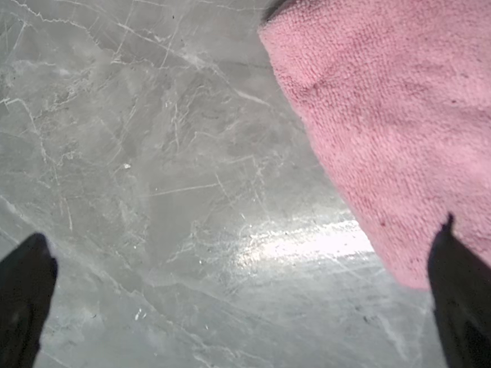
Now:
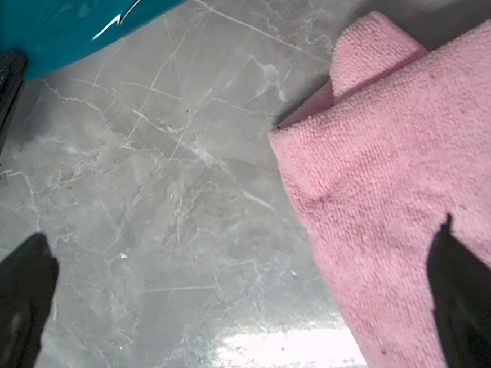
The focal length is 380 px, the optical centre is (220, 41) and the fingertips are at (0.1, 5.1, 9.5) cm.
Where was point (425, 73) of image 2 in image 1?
out of view
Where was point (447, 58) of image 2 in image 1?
out of view
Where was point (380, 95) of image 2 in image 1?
out of view
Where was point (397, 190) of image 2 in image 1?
[394, 66]
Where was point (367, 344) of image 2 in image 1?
[367, 218]
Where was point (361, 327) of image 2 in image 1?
[360, 204]
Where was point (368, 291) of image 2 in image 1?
[366, 169]
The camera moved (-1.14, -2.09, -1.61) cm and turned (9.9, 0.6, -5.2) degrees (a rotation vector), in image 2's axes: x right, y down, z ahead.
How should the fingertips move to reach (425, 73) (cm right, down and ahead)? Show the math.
Same point in image 1: out of view, so can't triangulate
Depth by eye ~ 18.3 cm
Right of the camera = (x - centre x) * depth / focal length = (425 - 220) * 18.3 / 380 = 9.9 cm
Down from the camera = (y - centre y) * depth / focal length = (73 - 41) * 18.3 / 380 = 1.5 cm
Offset = (right, down, depth) - fingertips = (9.9, 1.5, 18.3) - (0.1, 5.1, 9.5) = (9.8, -3.6, 8.8) cm
Between the fingers? no
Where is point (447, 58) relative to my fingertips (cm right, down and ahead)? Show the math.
Same point in image 1: out of view, so can't triangulate
Depth by eye ~ 18.0 cm
Right of the camera = (x - centre x) * depth / focal length = (447 - 220) * 18.0 / 380 = 10.8 cm
Down from the camera = (y - centre y) * depth / focal length = (58 - 41) * 18.0 / 380 = 0.8 cm
Offset = (right, down, depth) - fingertips = (10.8, 0.8, 18.0) - (0.1, 5.1, 9.5) = (10.7, -4.3, 8.5) cm
Between the fingers? no
